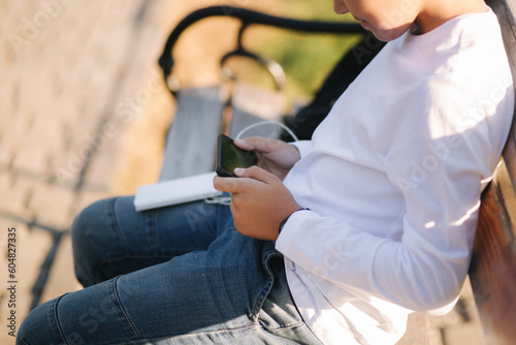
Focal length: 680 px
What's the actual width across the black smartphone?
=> Just about 5.9 centimetres.
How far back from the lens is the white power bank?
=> The white power bank sits about 113.6 centimetres away.
